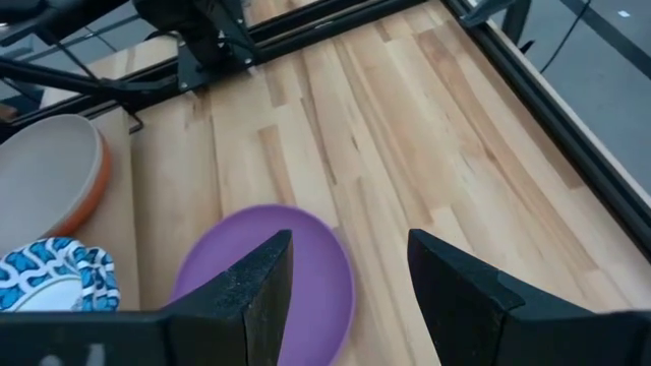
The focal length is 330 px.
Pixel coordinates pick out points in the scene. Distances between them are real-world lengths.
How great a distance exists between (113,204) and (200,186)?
10.5 cm

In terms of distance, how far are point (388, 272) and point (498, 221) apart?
0.125 metres

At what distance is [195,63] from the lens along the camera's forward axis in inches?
20.75

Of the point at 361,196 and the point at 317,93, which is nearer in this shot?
the point at 361,196

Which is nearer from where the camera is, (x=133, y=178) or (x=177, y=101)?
(x=133, y=178)

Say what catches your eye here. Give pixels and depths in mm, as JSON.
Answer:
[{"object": "purple plate", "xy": [314, 280], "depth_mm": 342}]

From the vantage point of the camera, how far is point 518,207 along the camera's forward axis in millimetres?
337

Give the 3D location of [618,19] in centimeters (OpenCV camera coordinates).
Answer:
(131.2, -72.8, 145.1)

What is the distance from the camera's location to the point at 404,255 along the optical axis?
0.341m

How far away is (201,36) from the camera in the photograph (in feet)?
1.581

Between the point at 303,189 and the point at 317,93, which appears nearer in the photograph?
the point at 303,189

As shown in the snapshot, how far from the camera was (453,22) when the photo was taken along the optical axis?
47.9 cm

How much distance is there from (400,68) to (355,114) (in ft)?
0.316

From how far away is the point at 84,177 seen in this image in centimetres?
43.9

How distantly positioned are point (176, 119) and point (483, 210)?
0.451 m

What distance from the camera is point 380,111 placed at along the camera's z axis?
433mm

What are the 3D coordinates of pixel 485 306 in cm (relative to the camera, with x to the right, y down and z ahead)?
(3.2, 2.4, 6.4)

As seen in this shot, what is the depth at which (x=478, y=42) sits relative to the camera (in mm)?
446
